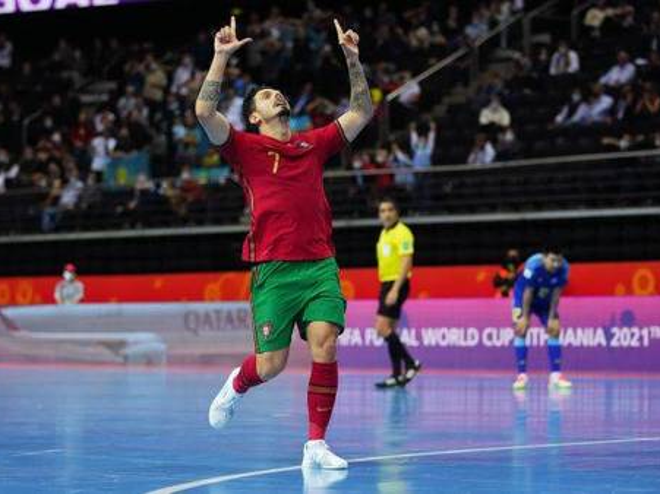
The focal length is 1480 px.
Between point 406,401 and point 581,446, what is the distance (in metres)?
5.66

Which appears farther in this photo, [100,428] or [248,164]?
[100,428]

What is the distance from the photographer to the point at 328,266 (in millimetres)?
9188

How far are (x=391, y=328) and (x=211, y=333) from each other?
336 inches

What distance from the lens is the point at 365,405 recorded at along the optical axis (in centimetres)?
1498

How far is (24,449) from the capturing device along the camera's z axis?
10.1m

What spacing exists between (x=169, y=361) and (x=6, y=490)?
1936 cm

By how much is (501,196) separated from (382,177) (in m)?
2.63

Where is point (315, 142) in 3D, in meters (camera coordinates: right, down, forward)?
(-0.09, -0.66, 9.37)

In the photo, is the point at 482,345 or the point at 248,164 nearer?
the point at 248,164

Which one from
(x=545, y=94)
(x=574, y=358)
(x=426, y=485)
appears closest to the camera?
(x=426, y=485)

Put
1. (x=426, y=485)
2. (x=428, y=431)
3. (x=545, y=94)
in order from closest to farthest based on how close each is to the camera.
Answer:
(x=426, y=485) → (x=428, y=431) → (x=545, y=94)

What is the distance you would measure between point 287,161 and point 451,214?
17.4 meters

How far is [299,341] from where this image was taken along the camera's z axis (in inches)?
1001

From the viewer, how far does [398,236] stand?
1781cm

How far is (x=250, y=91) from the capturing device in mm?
9478

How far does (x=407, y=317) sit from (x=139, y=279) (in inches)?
305

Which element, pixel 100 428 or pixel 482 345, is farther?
pixel 482 345

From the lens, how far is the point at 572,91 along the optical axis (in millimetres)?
27149

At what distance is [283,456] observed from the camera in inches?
380

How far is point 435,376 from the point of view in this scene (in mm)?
22058

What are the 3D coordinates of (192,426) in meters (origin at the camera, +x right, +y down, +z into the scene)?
(-1.14, 1.49, 12.29)

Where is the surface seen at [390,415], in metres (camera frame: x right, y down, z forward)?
(0.54, 1.53, 13.43)
